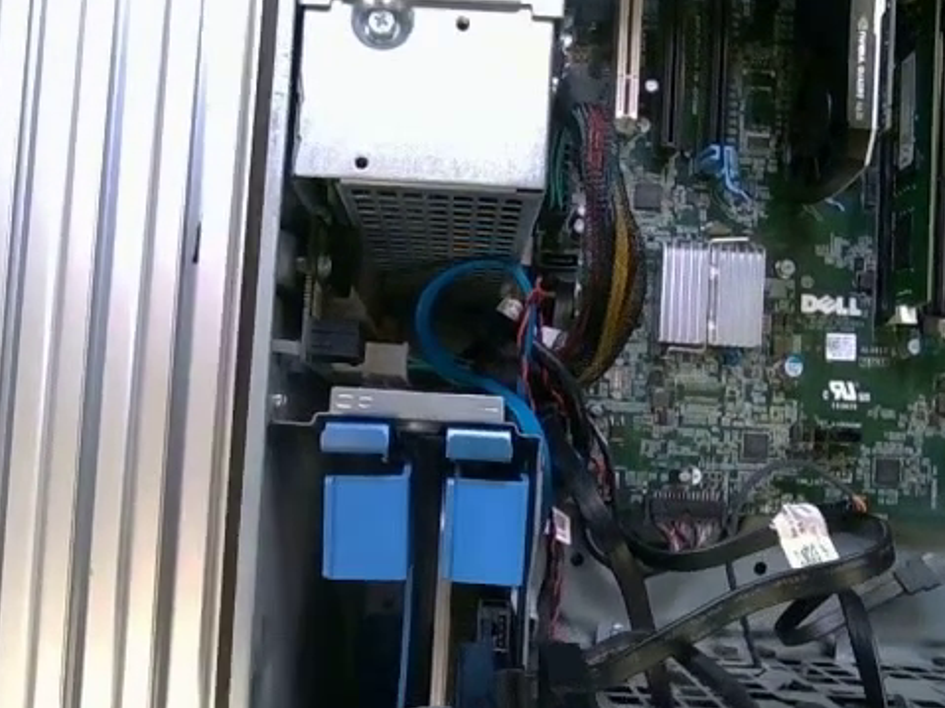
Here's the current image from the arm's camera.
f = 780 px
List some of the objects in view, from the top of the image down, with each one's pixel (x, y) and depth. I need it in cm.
1. multicolored wire bundle: [612, 288], 25.8 cm
2. silver heat sink: [711, 292], 32.7 cm
3. blue cable: [440, 361], 26.0 cm
4. black cable: [579, 423], 26.1 cm
5. black cable: [774, 468], 33.1 cm
6. black cable: [614, 667], 18.6 cm

